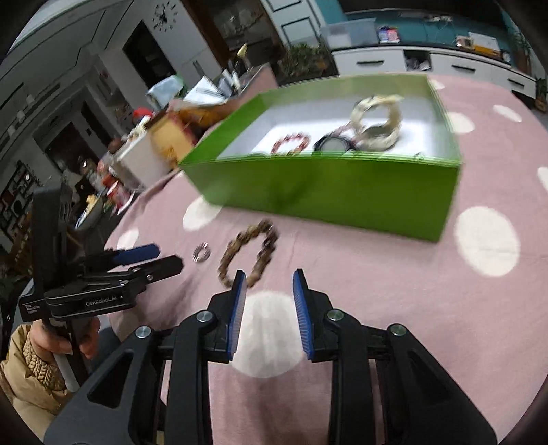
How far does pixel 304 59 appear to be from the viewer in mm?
1481

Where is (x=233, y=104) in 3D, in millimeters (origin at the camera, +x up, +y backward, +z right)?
(287, -450, -92)

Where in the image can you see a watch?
(373, 119)

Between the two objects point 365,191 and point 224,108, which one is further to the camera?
point 224,108

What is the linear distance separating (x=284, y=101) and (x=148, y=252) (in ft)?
1.005

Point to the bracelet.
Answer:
(248, 251)

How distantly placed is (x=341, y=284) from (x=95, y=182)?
90.6 centimetres

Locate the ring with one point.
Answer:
[201, 253]

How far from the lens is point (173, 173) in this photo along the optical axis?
1.365ft

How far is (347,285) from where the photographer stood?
0.140 metres

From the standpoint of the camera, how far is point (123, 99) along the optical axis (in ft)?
8.500

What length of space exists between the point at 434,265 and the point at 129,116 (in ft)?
14.294

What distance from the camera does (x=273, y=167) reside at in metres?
0.155

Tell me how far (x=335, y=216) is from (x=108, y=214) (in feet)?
2.319

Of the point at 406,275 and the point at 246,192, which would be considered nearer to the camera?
the point at 406,275

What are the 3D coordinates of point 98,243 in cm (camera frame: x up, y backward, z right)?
(-5.7, -43.7, -47.9)

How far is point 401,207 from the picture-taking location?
12.1cm

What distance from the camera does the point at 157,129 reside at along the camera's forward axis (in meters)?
0.367

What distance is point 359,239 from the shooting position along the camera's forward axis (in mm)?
159

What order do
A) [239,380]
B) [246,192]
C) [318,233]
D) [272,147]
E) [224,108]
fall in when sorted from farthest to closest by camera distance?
1. [224,108]
2. [272,147]
3. [246,192]
4. [318,233]
5. [239,380]
